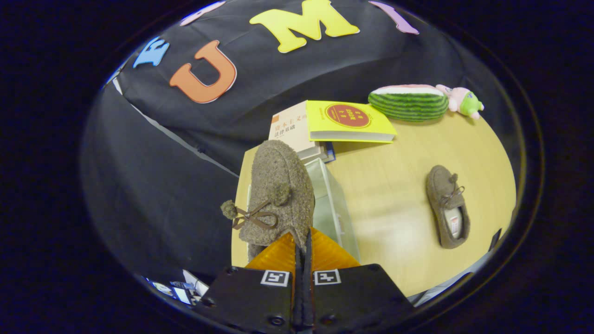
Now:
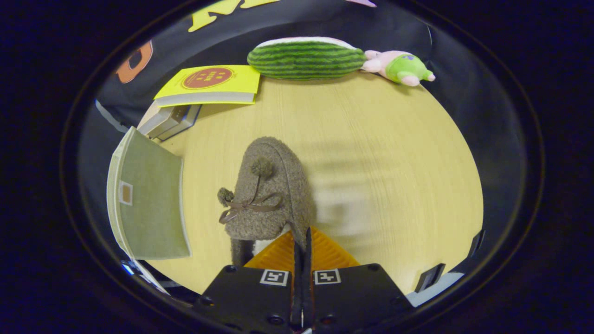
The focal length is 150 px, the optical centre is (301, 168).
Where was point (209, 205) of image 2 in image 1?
[396, 222]
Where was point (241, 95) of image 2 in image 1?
[388, 136]
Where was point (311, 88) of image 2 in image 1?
[424, 128]
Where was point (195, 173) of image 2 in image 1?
[372, 201]
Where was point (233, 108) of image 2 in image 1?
[376, 145]
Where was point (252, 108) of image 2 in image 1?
[395, 146]
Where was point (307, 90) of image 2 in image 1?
[423, 131]
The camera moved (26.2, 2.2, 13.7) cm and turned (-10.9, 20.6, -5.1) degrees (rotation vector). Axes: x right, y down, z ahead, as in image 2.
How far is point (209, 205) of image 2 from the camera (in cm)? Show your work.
Same point in image 1: (396, 222)
Lens distortion: too large to triangulate
Depth by eye ≈ 22.4 cm
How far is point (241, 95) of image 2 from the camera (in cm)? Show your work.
Same point in image 1: (388, 136)
Lens distortion: too large to triangulate
Depth by eye ≈ 28.4 cm
